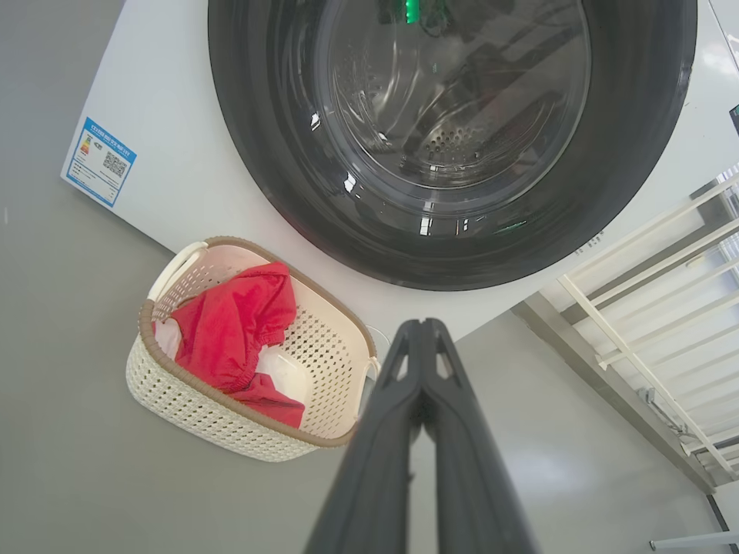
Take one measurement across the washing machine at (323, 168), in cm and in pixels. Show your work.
True span ≈ 83.7 cm
Opposite edges: (62, 168), (725, 168)
Span in the image = 725 − 62 = 663 px
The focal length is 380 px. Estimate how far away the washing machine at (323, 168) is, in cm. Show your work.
Depth = focal length × true span ÷ span in the image = 380 × 83.7 ÷ 663 = 48.0 cm
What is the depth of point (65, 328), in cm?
41.8
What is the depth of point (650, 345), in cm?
181.2
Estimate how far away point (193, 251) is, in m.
0.437
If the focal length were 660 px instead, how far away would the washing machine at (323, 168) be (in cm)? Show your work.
Depth = focal length × true span ÷ span in the image = 660 × 83.7 ÷ 663 = 83.3 cm
